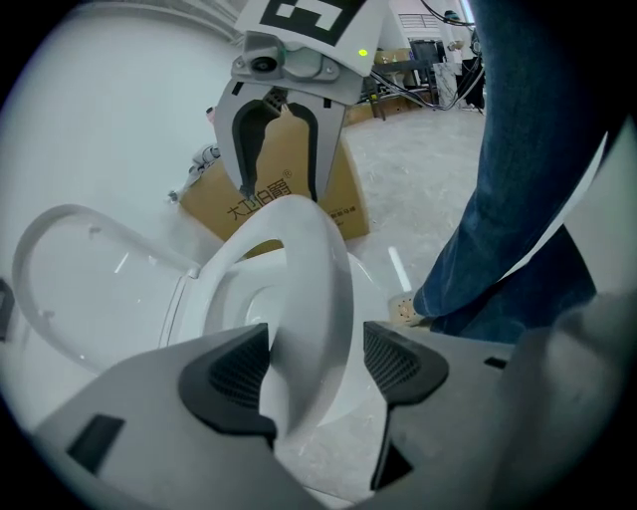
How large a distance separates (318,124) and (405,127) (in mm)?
2192

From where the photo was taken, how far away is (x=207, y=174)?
490mm

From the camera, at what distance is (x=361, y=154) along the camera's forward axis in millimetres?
1260

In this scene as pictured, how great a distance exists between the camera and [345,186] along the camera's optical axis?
554 mm

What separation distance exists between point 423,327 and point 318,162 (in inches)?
24.26

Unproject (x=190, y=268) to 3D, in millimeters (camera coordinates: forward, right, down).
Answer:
(394, -399, 47)

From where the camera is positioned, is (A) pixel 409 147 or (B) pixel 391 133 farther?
(B) pixel 391 133

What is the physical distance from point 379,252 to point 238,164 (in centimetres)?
69.6

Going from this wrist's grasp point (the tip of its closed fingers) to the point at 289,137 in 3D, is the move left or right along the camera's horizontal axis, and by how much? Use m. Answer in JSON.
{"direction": "left", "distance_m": 0.095}

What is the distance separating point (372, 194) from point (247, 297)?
92.6 cm

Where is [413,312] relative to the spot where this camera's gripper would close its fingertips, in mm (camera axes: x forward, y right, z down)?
(361, 348, 161)

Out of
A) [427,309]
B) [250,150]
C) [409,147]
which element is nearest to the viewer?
[250,150]

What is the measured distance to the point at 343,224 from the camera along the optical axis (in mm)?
707

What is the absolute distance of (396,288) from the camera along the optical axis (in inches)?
23.32

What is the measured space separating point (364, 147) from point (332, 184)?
1215 millimetres

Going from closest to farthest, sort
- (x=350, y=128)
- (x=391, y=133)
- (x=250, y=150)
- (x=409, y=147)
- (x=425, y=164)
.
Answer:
(x=250, y=150)
(x=425, y=164)
(x=409, y=147)
(x=391, y=133)
(x=350, y=128)

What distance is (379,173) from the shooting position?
3.318 ft

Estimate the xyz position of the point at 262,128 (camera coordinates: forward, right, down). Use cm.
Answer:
(12.5, -5.6, -13.1)

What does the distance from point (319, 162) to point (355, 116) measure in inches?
111.05

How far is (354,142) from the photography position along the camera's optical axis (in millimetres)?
1465

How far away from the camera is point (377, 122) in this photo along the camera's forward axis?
1669 mm

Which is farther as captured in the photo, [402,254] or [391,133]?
[391,133]

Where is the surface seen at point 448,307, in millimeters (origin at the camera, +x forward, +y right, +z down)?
(316, 360, 146)

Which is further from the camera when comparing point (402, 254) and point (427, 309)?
point (402, 254)

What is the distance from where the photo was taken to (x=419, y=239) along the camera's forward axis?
2.138 feet

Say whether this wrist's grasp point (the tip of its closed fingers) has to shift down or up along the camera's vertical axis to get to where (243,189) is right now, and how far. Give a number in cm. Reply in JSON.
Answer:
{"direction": "up", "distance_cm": 11.6}

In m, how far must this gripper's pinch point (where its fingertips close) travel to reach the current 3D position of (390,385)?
0.063
